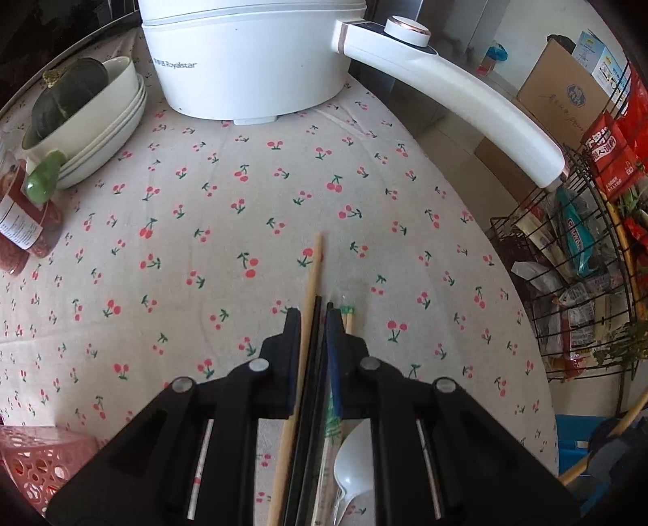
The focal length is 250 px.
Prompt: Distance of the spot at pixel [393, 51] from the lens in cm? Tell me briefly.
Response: 12.7 cm or so.

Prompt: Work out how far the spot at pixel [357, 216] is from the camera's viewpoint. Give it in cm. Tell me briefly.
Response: About 18.2 cm.

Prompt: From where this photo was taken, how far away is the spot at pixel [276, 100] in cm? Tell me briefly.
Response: The camera is 18.6 cm from the spot at pixel [276, 100].

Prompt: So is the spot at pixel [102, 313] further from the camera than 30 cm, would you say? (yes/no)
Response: No.

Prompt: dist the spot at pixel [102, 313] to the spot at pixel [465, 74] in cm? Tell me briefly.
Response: Best guess: 31.4 cm.

